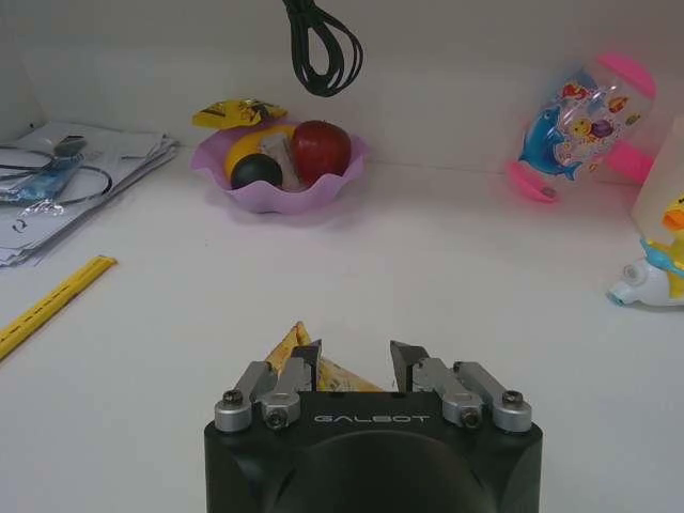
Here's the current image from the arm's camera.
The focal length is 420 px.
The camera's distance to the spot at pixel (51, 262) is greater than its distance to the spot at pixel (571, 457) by 0.154 metres.
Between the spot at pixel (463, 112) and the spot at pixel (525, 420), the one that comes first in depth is the spot at pixel (525, 420).
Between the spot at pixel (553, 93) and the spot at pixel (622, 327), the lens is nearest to the spot at pixel (622, 327).
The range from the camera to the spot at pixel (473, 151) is 0.602 metres.
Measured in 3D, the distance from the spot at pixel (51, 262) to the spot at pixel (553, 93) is 0.624 metres.
